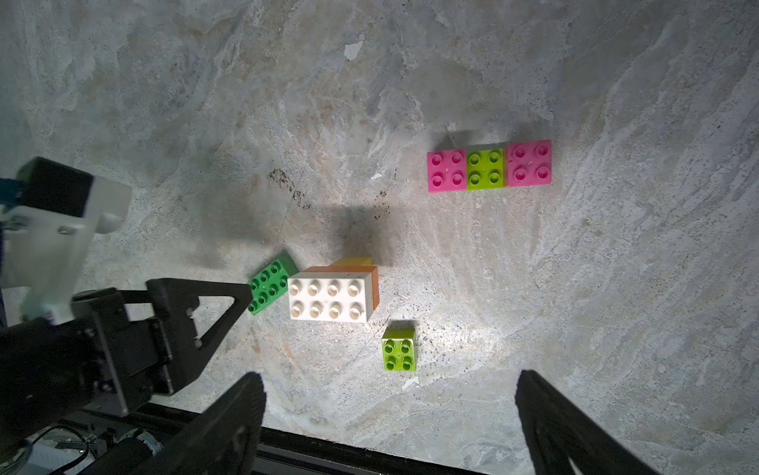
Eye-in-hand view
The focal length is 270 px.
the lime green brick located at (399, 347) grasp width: 1.3 in
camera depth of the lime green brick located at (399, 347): 10.3 in
